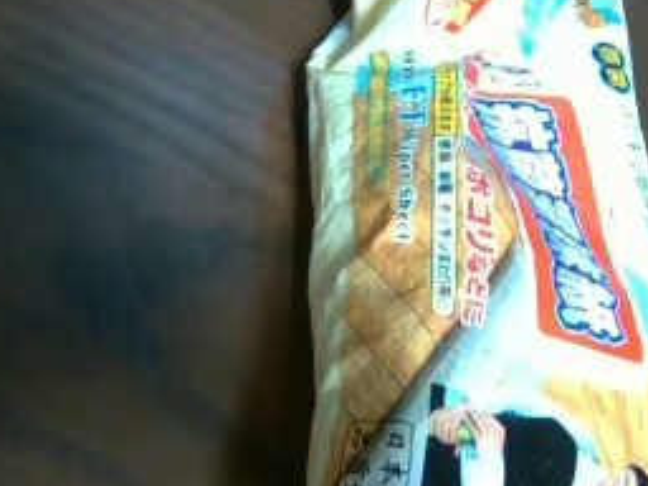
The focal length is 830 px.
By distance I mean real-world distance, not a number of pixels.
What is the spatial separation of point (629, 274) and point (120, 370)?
5.10 inches

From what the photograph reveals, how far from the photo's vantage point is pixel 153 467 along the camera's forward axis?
0.183 m

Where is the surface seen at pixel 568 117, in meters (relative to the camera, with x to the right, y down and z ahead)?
(0.064, -0.033, 0.223)

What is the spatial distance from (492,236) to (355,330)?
1.51 inches

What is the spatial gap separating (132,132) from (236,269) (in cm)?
4.2

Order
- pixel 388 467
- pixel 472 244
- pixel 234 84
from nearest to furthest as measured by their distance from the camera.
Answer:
1. pixel 388 467
2. pixel 472 244
3. pixel 234 84

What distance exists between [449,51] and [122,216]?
0.091 meters

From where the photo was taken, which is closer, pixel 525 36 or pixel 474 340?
pixel 474 340

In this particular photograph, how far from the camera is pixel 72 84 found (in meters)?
0.193

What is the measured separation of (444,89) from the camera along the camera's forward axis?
0.673ft

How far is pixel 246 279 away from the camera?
20.7 cm

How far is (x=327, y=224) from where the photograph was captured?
19.6 cm

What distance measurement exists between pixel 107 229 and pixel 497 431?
0.098 meters

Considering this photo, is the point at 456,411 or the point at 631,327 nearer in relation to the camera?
the point at 456,411

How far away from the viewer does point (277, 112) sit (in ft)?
0.734

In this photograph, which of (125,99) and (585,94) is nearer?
(125,99)

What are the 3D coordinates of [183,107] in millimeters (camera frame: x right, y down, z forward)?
(-36, -34, 208)

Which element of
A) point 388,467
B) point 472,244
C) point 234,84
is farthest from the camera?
point 234,84

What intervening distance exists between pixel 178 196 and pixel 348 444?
0.074 metres

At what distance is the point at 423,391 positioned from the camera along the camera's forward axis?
17.1 cm

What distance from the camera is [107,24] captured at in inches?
7.93

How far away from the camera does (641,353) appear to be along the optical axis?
8.07 inches

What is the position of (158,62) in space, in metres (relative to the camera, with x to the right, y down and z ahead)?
(-0.042, -0.046, 0.207)
